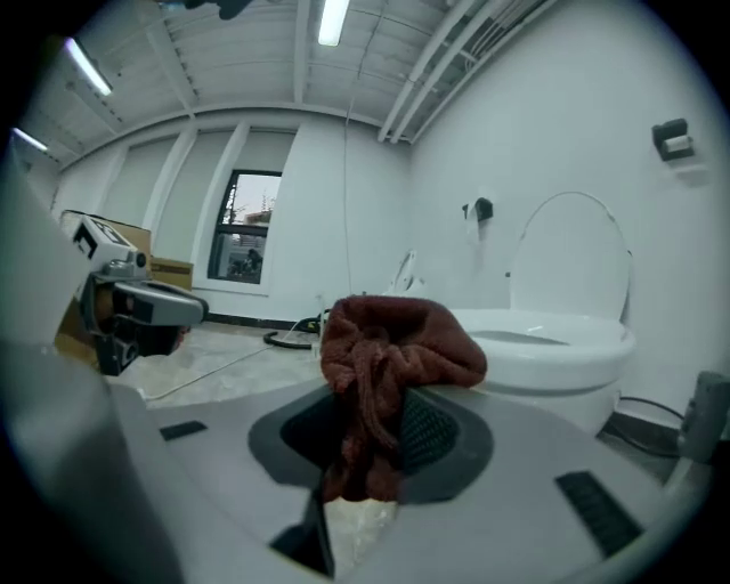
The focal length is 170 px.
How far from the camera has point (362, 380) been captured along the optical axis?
82 mm

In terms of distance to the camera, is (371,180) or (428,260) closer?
(428,260)

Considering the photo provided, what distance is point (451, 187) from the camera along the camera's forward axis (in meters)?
1.284

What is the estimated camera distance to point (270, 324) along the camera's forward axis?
161.1cm

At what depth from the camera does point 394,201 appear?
77.95 inches

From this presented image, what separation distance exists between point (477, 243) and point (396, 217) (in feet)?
4.074

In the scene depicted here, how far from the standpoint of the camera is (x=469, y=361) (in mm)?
92

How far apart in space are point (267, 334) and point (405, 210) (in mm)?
2038

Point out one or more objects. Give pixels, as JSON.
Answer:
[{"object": "white bowl", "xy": [559, 341]}]

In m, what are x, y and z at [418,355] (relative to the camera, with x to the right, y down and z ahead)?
(0.026, 0.035, 0.088)

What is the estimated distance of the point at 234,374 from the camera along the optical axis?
67.7 centimetres

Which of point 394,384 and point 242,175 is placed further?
point 242,175

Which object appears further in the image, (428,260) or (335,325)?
(428,260)

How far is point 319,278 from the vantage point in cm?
176.3

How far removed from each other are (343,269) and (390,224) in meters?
0.786

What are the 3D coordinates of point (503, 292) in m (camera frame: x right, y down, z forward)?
(0.751, 0.012, 0.824)

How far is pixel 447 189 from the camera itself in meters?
1.331

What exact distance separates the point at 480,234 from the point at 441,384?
123.1 cm
